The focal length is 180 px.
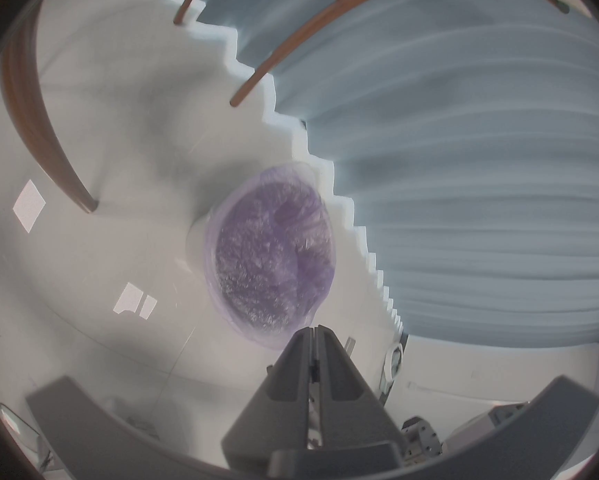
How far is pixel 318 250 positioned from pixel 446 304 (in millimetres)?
1230

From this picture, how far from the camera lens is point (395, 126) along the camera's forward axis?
1.362 ft

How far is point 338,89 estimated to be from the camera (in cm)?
41.2

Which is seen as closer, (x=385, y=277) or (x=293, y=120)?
(x=293, y=120)

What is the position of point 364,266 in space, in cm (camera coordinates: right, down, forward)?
(38.7, 15.5, 102.1)

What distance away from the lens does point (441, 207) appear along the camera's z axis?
56.5 centimetres

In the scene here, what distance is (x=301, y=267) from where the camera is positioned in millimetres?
334

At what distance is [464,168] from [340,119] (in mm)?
427

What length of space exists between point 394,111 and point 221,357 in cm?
84.4

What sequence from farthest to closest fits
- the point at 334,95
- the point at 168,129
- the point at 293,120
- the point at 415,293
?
the point at 415,293 → the point at 293,120 → the point at 334,95 → the point at 168,129

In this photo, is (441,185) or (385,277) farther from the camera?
(385,277)

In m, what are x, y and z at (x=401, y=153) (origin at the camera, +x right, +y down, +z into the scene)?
(0.349, -0.296, 0.526)

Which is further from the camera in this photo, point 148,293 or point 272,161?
point 272,161

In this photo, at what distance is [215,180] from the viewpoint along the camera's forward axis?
1.352 feet

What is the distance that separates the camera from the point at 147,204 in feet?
1.008

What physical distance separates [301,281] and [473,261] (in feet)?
2.826

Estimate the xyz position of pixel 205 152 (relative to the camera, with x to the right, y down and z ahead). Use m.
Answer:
(-0.232, -0.212, 0.388)

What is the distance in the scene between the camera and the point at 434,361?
4.651 ft

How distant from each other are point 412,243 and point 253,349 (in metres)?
0.813

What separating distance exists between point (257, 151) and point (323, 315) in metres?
0.672

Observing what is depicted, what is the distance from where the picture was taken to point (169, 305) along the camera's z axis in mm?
354

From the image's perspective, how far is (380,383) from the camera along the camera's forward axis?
1.410 m

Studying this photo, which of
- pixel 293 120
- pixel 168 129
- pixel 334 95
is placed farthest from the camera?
pixel 293 120
